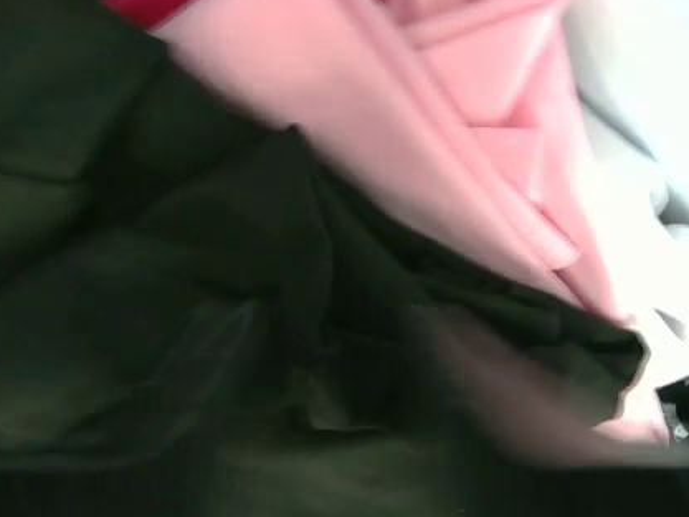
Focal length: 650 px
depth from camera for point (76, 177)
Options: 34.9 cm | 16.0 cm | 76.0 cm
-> 16.0 cm
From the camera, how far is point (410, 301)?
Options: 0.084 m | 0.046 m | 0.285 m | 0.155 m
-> 0.155 m
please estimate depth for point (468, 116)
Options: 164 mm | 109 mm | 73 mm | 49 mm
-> 164 mm
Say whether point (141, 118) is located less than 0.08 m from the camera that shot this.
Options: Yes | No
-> No
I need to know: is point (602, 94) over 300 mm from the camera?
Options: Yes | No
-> No
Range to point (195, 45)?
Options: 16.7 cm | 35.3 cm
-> 16.7 cm
